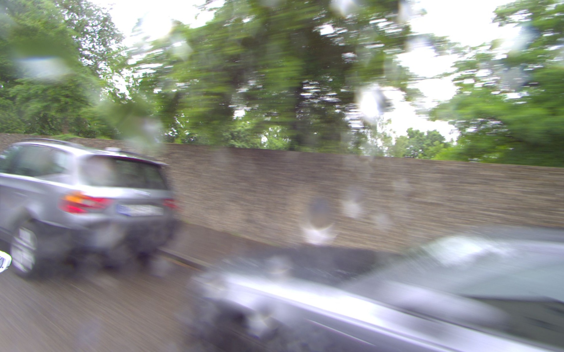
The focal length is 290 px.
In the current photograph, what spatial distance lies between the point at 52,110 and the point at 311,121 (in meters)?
12.0

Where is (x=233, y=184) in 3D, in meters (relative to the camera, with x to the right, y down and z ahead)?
(-1.28, 0.03, 7.41)

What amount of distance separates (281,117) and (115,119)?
34.0 feet

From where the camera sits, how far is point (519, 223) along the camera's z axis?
4.49 meters

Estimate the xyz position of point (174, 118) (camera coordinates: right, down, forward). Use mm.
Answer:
(-3147, -1835, 8390)

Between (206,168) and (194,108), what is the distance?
9.87 feet

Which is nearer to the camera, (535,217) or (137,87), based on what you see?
(535,217)

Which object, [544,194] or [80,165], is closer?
[80,165]

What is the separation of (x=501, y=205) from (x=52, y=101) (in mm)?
16651

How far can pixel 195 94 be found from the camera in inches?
200

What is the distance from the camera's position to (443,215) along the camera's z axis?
501 cm

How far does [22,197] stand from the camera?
358 cm

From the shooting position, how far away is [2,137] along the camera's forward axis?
16093 mm

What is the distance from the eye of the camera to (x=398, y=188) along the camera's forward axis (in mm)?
5438

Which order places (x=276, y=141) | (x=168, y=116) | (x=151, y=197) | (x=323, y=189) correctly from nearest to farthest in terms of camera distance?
(x=151, y=197) < (x=323, y=189) < (x=168, y=116) < (x=276, y=141)

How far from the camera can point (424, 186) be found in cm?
521

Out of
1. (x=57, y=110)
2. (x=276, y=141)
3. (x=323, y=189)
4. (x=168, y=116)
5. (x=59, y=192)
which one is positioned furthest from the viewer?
(x=276, y=141)

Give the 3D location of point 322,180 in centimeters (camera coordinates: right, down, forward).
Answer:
(84, -7, 620)

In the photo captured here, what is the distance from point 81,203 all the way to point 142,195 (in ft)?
2.22

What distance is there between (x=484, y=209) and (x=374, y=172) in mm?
1878

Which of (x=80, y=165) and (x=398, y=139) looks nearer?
(x=80, y=165)

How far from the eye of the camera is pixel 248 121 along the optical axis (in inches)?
407

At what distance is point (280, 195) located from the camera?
21.9ft
